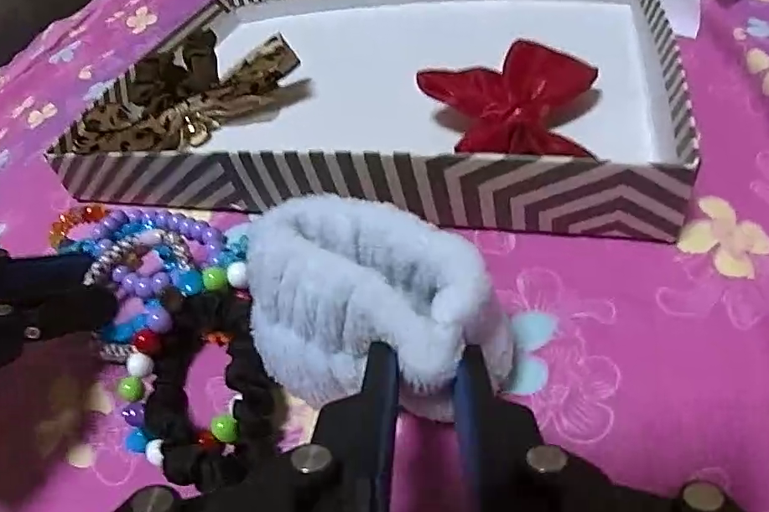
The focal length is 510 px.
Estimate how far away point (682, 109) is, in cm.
17.3
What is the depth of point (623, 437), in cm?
12.9
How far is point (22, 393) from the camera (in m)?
0.173
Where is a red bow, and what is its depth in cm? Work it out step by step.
Position in the image: (507, 106)
Edge pixels: (425, 94), (575, 98)
Size in the image = √((575 - 425)² + (98 - 94)²) = 150 px
Physical size ≈ 6.9 cm
Distance from the camera = focal length × physical size / size in the image = 510 × 6.9 / 150 = 23.5 cm
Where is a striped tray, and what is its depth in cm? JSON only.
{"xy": [573, 196], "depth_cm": 16.8}
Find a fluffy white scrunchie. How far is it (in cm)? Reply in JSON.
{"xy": [345, 276], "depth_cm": 12.0}
